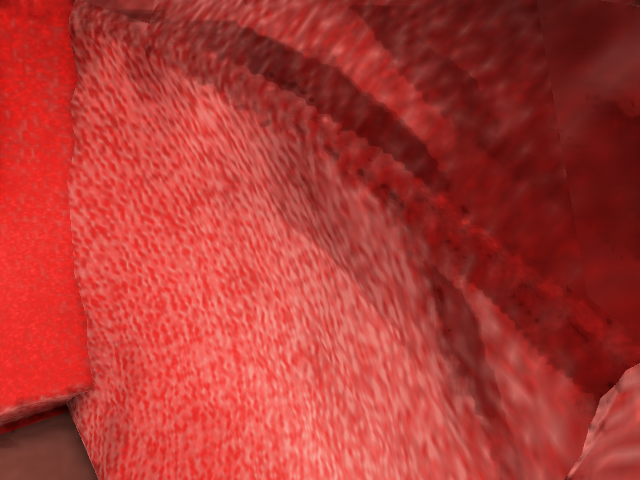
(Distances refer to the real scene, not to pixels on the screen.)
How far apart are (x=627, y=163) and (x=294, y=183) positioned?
0.191 metres

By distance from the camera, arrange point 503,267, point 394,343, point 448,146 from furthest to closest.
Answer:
point 394,343
point 448,146
point 503,267

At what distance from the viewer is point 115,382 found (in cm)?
64.3

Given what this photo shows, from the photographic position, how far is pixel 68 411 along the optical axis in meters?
0.745

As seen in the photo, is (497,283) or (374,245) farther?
(374,245)

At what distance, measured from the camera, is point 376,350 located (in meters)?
0.296

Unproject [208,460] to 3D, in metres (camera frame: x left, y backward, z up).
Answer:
(0.113, -0.544, -0.224)

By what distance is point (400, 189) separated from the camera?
0.687 feet

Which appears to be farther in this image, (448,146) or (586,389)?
(448,146)

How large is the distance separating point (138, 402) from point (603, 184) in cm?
58.1

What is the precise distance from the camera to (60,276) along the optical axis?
0.625 metres

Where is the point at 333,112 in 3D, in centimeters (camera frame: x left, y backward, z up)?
(-0.6, -25.4, 6.0)

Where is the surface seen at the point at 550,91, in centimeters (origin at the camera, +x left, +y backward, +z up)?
(-7.9, -18.4, 5.1)

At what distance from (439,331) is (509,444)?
0.045 metres

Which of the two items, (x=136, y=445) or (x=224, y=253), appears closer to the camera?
(x=224, y=253)

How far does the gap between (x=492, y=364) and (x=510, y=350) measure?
0.013 metres

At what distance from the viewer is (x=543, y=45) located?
0.196 m

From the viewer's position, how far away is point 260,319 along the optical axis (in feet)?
1.541

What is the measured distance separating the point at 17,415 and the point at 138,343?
8.85 inches

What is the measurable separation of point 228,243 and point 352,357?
0.184 metres

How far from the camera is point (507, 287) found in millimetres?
161

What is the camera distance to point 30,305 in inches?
24.62

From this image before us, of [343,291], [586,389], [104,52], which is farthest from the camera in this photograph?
[104,52]
